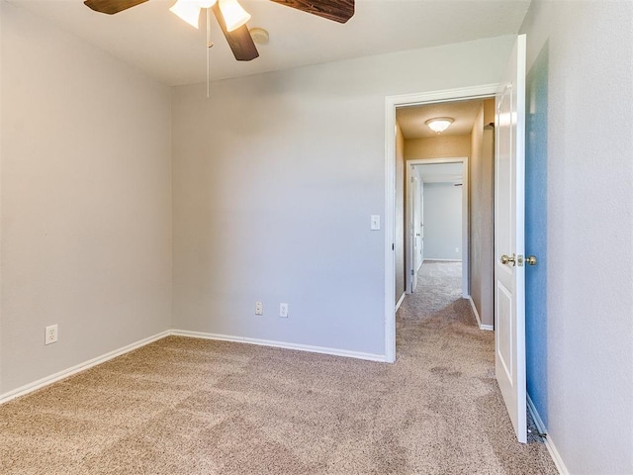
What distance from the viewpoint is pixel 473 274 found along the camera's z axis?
4.39 metres

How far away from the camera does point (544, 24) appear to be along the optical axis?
1717 mm

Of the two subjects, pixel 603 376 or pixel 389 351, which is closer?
pixel 603 376

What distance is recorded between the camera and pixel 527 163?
1908 mm

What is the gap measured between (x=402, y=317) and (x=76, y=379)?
307 cm

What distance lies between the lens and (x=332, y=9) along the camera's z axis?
59.6 inches

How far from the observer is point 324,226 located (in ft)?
9.09

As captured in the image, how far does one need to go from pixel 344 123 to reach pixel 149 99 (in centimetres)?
175

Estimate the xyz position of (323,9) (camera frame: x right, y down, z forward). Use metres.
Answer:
(0.03, -1.02, 1.52)

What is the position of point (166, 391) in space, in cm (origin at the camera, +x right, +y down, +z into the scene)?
(-94, 96, 212)

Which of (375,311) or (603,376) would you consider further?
(375,311)

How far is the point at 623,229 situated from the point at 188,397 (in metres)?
2.21

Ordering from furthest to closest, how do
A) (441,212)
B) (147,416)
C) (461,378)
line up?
(441,212)
(461,378)
(147,416)

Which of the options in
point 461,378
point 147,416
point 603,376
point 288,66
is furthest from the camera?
point 288,66

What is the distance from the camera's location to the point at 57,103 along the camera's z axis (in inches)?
89.5

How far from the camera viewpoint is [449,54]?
244cm

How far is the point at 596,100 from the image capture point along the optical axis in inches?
45.7

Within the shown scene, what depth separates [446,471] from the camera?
143 cm

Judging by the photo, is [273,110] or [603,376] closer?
[603,376]

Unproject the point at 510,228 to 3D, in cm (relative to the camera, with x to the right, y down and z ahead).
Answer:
(102, -5, 177)

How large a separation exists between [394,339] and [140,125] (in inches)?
109

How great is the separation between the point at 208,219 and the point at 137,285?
0.82m

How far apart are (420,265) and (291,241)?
21.0 ft
